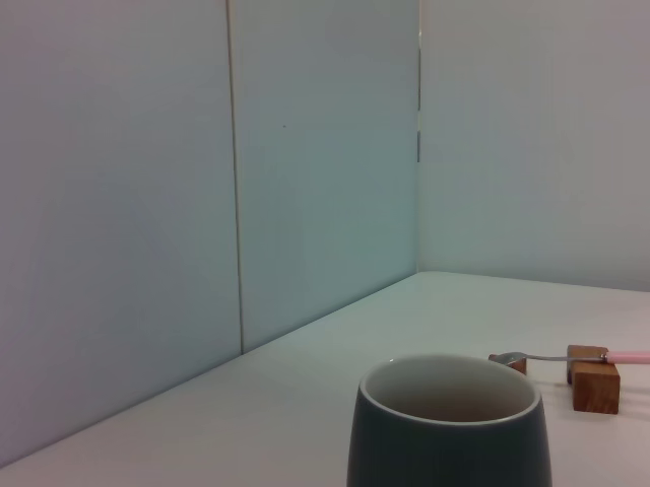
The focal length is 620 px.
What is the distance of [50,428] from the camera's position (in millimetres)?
427

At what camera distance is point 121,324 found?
47.1 cm

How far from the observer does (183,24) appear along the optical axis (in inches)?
19.83

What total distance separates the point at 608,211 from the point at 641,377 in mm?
332

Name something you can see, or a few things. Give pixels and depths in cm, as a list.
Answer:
- grey cup (449,424): 24.4 cm
- pink spoon (569,357): 47.7 cm

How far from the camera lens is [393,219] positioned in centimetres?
84.1

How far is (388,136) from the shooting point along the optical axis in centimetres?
81.6

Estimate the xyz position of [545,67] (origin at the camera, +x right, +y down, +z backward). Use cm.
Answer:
(28.9, -22.7, -79.3)

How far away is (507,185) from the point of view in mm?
841

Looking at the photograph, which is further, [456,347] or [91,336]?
[456,347]

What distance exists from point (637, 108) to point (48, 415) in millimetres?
707

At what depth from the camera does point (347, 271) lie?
747 millimetres

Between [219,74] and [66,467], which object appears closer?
[66,467]

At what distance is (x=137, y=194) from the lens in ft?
1.56

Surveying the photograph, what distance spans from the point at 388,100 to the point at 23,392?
1.854ft

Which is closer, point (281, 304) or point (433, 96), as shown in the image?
point (281, 304)

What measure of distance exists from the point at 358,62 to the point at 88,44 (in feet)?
1.23

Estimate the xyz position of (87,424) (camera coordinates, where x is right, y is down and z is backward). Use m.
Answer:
(-0.167, 0.130, -0.453)
